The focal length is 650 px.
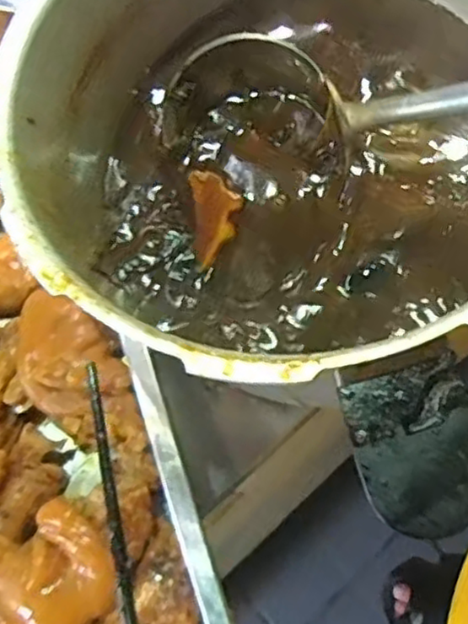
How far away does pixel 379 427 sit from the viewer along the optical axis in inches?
11.63

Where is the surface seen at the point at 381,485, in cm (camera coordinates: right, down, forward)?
(6.7, 7.4, 28.9)

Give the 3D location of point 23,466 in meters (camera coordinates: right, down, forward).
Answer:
(-0.138, 0.102, 0.509)

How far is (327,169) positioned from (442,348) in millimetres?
184

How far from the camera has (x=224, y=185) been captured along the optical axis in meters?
0.445

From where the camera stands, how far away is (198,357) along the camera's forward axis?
12.27 inches

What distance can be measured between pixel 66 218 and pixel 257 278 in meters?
0.125

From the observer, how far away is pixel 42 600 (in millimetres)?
457

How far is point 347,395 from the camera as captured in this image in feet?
0.996

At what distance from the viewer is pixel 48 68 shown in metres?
0.410

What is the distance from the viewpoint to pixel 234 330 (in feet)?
1.429

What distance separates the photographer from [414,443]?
290mm

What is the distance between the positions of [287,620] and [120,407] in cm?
81.8

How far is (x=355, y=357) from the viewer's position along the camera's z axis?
0.294 m

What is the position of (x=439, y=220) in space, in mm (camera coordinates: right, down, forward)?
(140, -62, 417)

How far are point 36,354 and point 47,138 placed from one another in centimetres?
17.7
